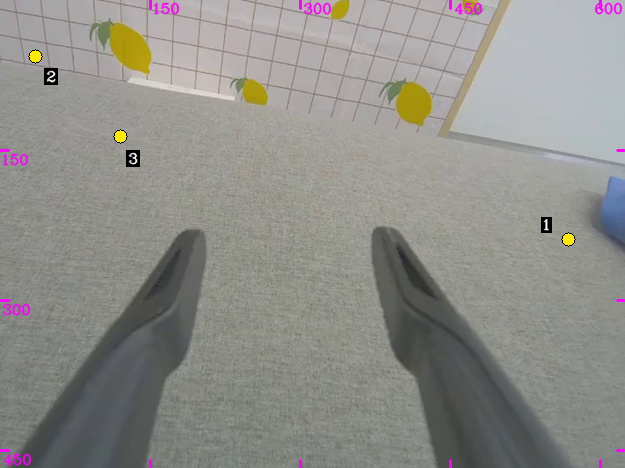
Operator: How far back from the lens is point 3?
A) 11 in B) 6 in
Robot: A
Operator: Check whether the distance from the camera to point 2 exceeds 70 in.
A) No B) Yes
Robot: A
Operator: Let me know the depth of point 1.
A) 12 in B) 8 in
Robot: A
